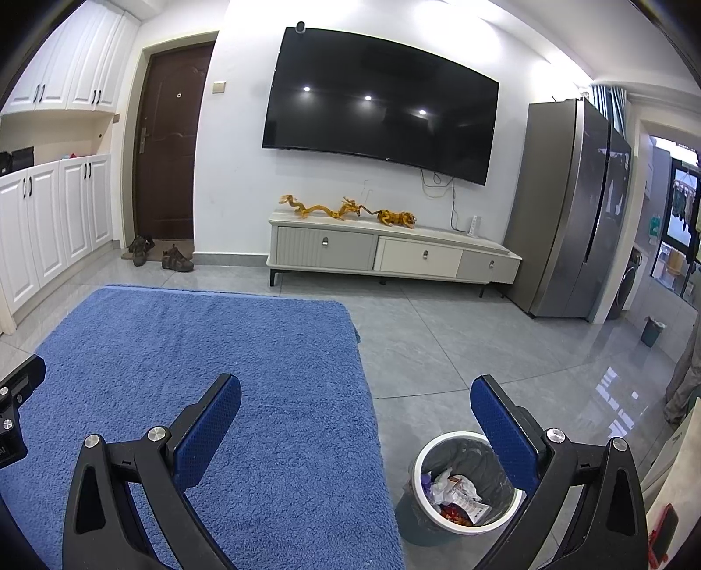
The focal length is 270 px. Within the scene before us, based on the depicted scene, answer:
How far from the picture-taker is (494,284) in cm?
209.6

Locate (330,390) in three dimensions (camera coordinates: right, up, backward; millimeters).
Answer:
(-34, -119, -339)

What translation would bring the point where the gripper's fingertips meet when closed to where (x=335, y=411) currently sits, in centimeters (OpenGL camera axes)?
(-2.6, -9.9, -17.9)

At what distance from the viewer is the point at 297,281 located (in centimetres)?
167.6

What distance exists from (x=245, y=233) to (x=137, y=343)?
1.52 metres

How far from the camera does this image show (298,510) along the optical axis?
0.19 meters

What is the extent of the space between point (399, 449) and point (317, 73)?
1.92 m

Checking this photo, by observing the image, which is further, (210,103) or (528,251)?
(528,251)

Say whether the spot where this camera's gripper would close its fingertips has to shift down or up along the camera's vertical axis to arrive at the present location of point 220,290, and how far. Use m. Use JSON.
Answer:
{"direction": "up", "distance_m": 0.087}

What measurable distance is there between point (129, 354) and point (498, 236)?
2.37m

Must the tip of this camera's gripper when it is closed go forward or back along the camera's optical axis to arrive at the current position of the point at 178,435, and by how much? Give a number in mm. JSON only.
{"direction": "back", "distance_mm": 66}

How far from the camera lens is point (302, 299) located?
1.764ft

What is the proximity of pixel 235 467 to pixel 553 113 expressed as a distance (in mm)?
2483

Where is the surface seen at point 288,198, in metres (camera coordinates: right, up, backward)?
(-0.400, 0.595, -1.483)

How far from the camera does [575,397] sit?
97.6 cm

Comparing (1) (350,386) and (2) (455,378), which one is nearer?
(1) (350,386)

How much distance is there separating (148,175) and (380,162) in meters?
2.15

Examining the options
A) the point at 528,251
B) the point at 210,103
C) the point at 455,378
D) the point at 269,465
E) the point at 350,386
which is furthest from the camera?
the point at 528,251

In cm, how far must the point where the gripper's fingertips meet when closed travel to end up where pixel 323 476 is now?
17.5

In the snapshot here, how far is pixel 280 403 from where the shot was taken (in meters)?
0.30

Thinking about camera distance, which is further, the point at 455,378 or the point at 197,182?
the point at 197,182

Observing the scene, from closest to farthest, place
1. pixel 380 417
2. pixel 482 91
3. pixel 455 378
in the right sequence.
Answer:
1. pixel 380 417
2. pixel 455 378
3. pixel 482 91

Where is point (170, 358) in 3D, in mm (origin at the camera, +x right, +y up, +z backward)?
(-273, -87, -322)

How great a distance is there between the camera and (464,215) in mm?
1877

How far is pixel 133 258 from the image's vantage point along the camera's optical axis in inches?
61.62

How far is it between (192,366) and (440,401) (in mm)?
879

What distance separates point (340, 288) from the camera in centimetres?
168.0
